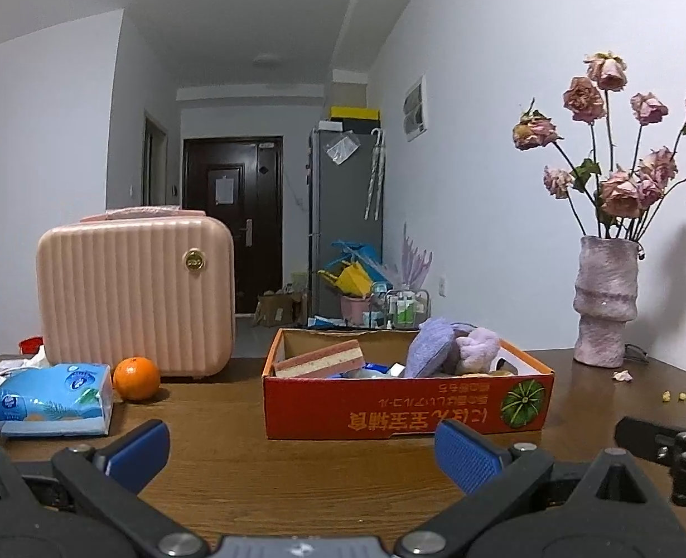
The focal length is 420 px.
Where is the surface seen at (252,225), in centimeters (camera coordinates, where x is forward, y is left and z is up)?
(474.5, 103.3, 62.7)

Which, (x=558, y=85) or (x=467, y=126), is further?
(x=467, y=126)

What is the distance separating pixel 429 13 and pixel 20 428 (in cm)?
248.3

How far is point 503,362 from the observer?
1.815 ft

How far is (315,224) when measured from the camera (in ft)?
10.313

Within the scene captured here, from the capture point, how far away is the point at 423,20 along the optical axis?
207.6 centimetres

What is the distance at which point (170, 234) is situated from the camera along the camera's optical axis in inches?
20.88

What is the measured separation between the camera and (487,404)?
1.369 ft

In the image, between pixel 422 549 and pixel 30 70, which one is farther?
pixel 30 70

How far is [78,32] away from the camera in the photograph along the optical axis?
221.2 cm

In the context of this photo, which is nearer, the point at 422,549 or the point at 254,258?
the point at 422,549

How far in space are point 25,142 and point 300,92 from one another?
2990mm

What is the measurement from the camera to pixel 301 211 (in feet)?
15.817

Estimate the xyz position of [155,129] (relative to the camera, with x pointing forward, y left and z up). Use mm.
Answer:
(3519, 1742, 1472)

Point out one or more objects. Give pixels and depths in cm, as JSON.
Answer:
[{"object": "purple cloth", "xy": [428, 340], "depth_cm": 47.6}, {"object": "red cardboard box", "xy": [409, 408], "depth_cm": 41.1}, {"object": "pink case", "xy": [136, 298], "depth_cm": 52.8}, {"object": "blue tissue pack", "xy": [52, 399], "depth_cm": 34.8}, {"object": "lilac plush", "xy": [476, 346], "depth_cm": 45.5}]

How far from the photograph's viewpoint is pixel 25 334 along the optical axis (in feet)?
7.746

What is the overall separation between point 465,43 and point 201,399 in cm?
181.4

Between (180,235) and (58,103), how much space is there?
8.998 ft
